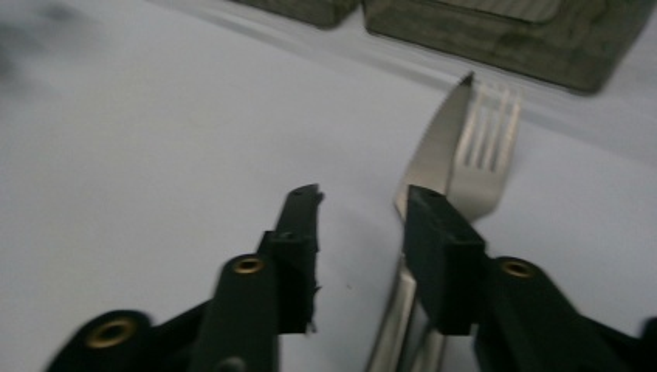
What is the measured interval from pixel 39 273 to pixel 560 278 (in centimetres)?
23.6

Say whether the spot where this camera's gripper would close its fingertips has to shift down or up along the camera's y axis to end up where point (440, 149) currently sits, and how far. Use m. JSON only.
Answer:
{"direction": "up", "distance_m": 0.024}

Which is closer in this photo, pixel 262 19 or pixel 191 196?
pixel 191 196

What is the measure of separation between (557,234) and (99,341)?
0.493ft

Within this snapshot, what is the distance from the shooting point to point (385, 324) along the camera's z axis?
0.405 feet

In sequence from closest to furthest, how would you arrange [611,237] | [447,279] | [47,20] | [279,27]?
[447,279] → [611,237] → [279,27] → [47,20]

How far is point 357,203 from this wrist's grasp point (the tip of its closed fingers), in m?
0.05

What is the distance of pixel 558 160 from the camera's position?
5.95 inches

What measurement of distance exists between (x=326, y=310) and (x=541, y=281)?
3.44 inches

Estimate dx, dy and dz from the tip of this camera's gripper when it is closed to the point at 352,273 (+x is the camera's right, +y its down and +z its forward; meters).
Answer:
(0.001, 0.030, 0.029)

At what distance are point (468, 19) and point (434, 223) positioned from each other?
0.16 m

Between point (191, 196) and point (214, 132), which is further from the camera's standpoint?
point (214, 132)

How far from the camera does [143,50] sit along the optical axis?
0.893 feet

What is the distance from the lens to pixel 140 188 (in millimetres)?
189

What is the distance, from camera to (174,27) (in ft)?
0.94

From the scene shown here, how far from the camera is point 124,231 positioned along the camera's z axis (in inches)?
6.85

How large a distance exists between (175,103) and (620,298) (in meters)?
0.25

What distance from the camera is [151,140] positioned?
0.21 meters

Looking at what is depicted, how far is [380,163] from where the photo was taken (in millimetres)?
171

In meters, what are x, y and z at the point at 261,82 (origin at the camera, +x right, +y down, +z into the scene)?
(-0.044, -0.068, 0.223)

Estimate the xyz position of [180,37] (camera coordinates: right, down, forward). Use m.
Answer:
(-0.120, -0.121, 0.273)

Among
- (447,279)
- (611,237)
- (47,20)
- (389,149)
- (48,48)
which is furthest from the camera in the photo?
(47,20)

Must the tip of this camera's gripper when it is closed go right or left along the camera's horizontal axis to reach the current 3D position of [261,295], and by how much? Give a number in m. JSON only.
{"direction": "left", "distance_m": 0.021}

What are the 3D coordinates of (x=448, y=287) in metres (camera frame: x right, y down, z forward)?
(0.026, 0.022, 0.071)

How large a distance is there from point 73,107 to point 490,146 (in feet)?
0.92

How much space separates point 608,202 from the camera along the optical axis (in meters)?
0.14

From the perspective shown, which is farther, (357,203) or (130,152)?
(130,152)
